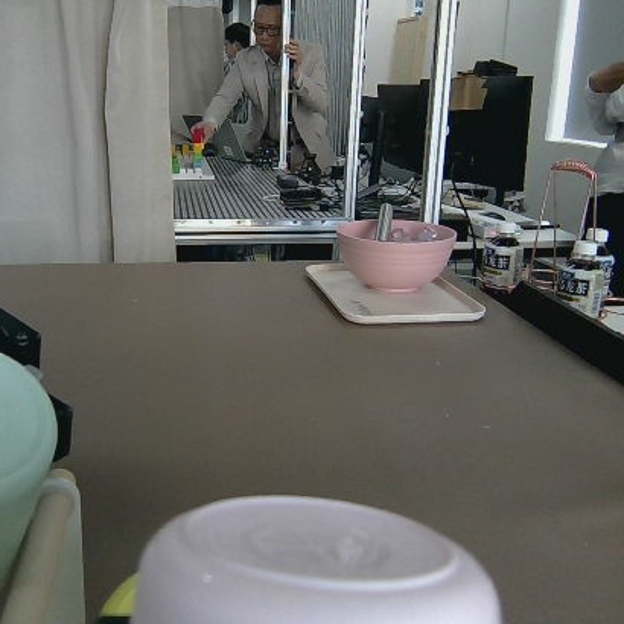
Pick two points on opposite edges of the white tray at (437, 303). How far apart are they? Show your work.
True size ≈ 25.4 cm
Edge pixels: (321, 289), (483, 312)
Size in the image = sqrt((483 - 321)^2 + (312 - 289)^2) = 164 px
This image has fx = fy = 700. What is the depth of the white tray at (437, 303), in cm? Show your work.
Depth = focal length * true size / size in the image = 700 * 25.4 / 164 = 108.4 cm
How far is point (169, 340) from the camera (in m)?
0.961
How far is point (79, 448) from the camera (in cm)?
67.4
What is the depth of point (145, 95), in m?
1.858
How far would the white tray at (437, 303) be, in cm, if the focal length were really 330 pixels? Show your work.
Depth = focal length * true size / size in the image = 330 * 25.4 / 164 = 51.1 cm
